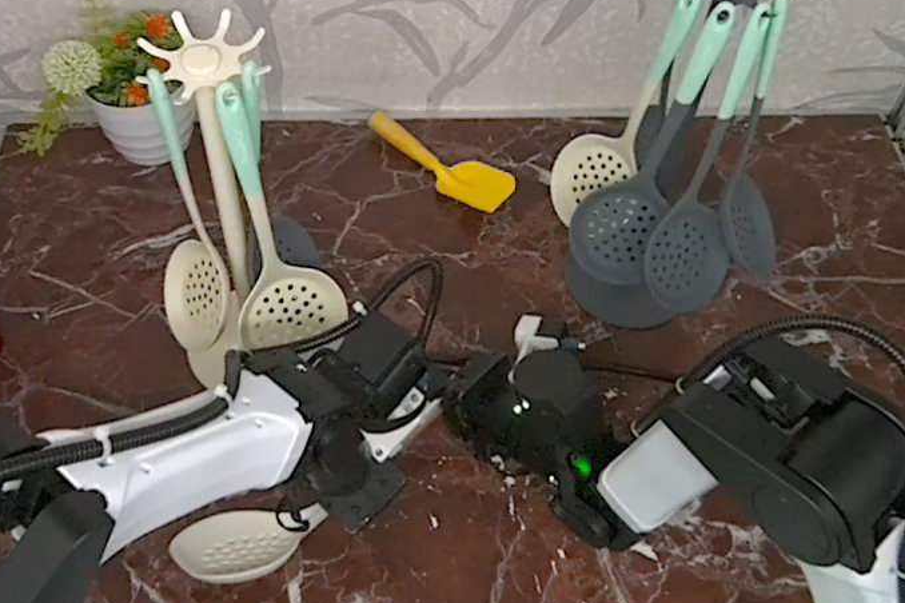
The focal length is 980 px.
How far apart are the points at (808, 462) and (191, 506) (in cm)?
35.4
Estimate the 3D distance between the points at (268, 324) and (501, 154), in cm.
43.2
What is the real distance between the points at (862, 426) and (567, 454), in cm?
26.8
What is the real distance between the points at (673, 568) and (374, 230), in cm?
47.6
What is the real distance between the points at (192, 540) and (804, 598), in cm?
53.9
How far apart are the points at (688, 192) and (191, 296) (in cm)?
46.6
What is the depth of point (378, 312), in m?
0.748
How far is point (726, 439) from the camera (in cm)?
57.6
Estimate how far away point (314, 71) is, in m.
1.217
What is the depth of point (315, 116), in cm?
124.0
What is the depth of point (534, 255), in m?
1.100
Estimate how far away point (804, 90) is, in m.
1.254
